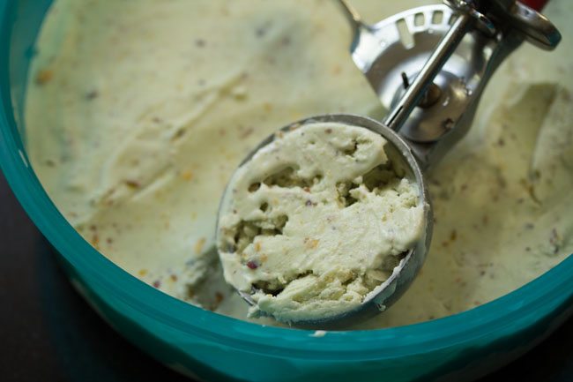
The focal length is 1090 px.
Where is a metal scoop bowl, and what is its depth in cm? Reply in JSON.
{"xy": [406, 258], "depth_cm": 27.0}
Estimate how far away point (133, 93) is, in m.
0.347
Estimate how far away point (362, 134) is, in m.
0.285
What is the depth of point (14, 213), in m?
0.332
